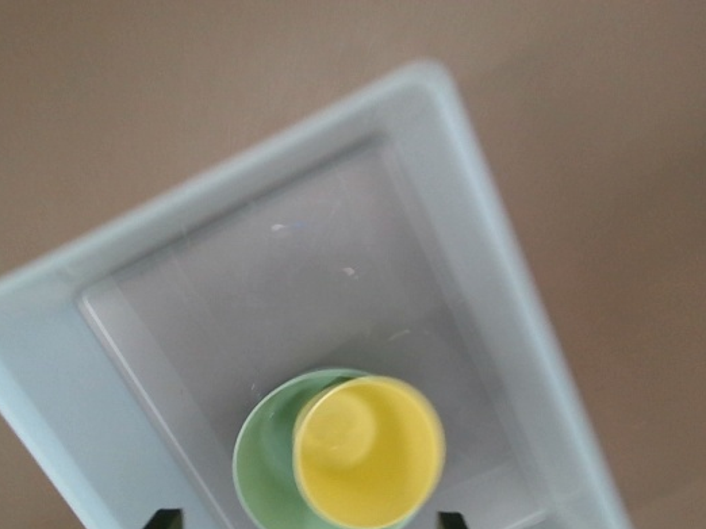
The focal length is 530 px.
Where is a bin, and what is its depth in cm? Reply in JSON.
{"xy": [43, 352], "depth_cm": 27.0}
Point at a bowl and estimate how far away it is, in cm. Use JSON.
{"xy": [261, 474], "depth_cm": 33.7}
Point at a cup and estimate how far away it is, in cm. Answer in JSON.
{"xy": [369, 451], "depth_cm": 32.9}
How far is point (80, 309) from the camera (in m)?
0.323
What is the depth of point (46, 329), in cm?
28.0
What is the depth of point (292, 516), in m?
0.324
